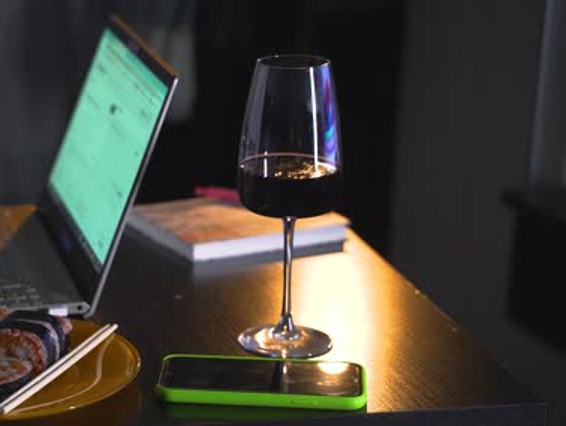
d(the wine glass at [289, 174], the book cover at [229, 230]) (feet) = 1
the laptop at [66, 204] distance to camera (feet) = 5
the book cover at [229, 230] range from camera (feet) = 5
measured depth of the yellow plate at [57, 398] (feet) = 4
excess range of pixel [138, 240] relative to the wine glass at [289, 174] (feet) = 1
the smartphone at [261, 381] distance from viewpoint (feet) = 4
